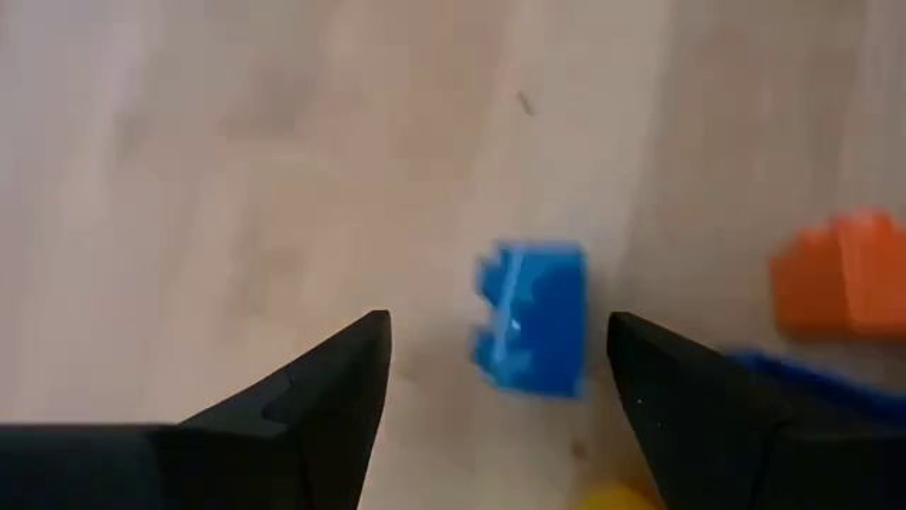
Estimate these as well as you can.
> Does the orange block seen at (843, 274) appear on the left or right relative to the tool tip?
For the orange block seen at (843, 274), it's right.
